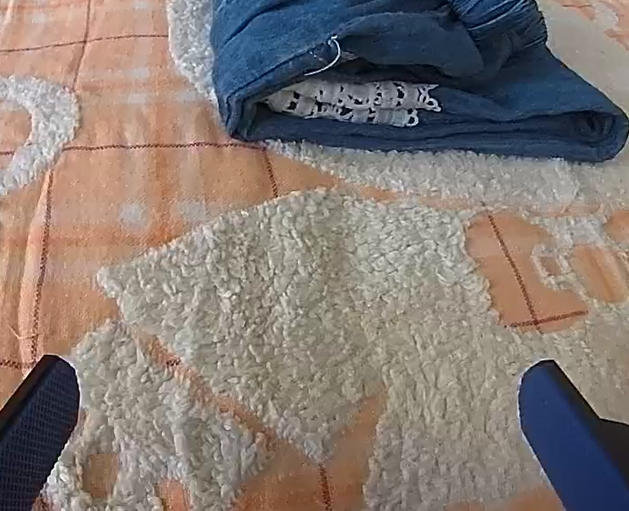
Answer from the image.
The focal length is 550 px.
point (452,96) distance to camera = 0.201 m
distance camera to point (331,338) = 0.158 m
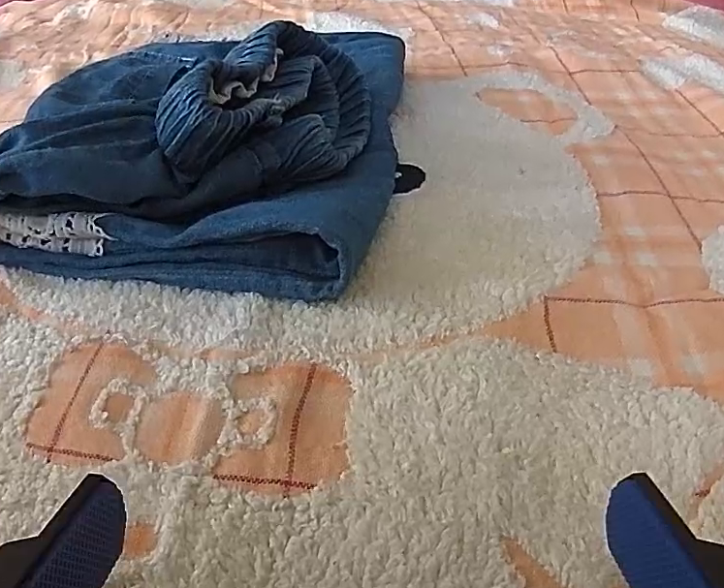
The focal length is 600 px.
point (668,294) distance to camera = 0.201 m
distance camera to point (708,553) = 0.075 m
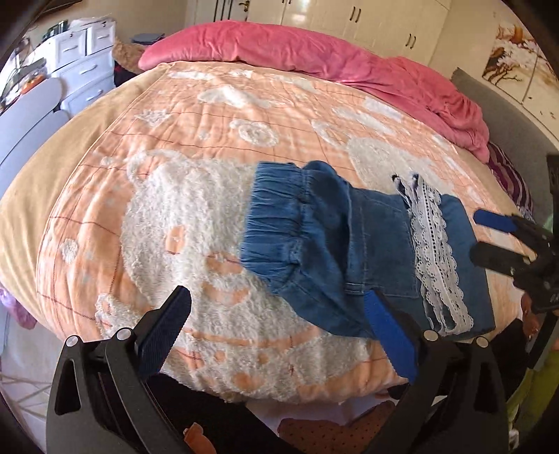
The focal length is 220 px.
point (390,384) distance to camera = 0.149 m
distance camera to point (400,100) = 0.661 m
